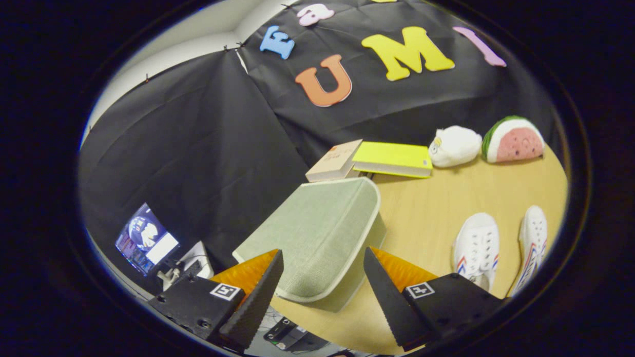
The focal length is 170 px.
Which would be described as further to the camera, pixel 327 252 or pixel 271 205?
pixel 271 205

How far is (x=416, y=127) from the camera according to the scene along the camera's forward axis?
629mm

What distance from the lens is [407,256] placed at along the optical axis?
0.252 meters

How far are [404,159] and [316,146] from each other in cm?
65.4

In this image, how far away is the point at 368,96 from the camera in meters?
0.678

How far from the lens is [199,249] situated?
70.5cm

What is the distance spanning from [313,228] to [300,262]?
69 mm

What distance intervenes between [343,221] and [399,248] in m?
0.167

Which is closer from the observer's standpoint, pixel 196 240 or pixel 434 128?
pixel 434 128

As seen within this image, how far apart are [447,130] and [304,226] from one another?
522 mm

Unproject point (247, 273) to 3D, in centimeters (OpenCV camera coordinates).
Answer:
(-5.2, 7.8, 9.2)

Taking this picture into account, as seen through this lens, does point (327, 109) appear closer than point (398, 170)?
No

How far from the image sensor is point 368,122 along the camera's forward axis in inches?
29.97

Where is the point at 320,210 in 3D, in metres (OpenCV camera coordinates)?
(0.005, 0.063, 0.282)

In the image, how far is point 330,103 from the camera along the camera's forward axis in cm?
81.4

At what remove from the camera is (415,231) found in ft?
0.980

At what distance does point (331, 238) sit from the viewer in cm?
21.1

